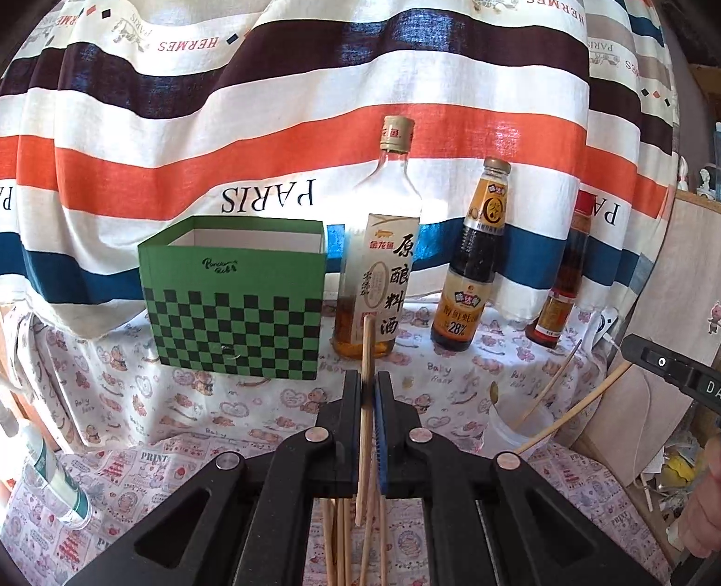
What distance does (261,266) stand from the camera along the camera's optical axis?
0.709ft

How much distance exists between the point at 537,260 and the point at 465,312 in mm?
110

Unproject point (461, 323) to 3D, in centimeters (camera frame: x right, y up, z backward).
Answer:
(12.5, -3.7, -33.9)

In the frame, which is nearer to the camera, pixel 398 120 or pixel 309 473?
pixel 309 473

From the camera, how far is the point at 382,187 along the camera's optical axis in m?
0.252

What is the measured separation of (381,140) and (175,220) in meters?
0.240

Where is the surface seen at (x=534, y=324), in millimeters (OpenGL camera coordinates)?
(282, -48, -400)

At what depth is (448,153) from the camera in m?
0.281

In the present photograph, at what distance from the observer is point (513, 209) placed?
0.974 feet

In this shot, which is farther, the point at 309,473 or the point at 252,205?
the point at 252,205

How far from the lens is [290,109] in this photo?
25.3cm

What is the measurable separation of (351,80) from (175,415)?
0.460 meters

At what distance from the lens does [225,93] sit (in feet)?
0.648

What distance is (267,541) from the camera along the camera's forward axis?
3.8 centimetres

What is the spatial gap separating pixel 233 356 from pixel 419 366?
0.671ft

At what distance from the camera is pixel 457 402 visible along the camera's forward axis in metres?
0.341

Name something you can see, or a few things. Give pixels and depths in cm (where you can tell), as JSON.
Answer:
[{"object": "oyster sauce bottle", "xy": [476, 264], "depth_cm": 31.1}, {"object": "white cup", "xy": [520, 430]}, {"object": "cooking wine bottle", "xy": [383, 255], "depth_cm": 26.7}, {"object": "patterned tablecloth", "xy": [178, 413], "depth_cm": 29.2}, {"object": "green checkered open box", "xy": [234, 297], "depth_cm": 22.4}, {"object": "pale wooden chopstick", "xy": [366, 348], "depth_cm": 14.2}]

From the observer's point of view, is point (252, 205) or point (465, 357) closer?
point (252, 205)
